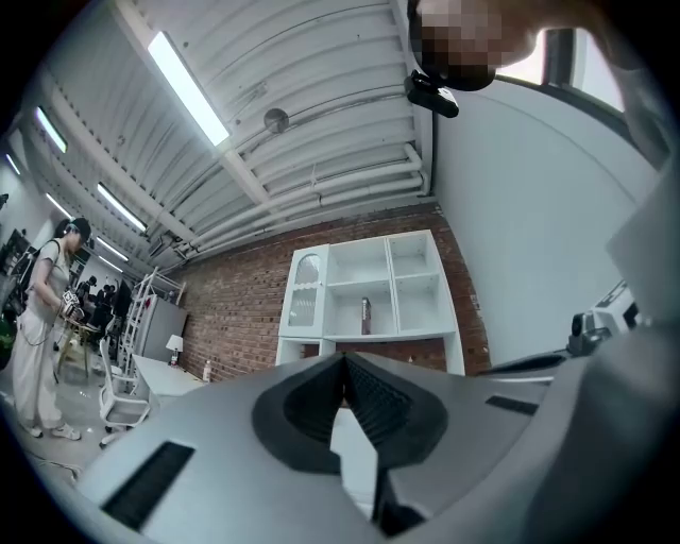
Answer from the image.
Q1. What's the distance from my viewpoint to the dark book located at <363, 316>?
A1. ~913 millimeters.

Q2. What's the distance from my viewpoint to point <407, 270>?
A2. ~1118 millimeters.

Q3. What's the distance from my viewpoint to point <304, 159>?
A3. ~1469 millimeters.

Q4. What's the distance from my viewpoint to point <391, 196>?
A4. ~1416 millimeters.

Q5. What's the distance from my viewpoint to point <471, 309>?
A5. ~899 millimeters.

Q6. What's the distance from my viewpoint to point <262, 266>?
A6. ~1769 millimeters.

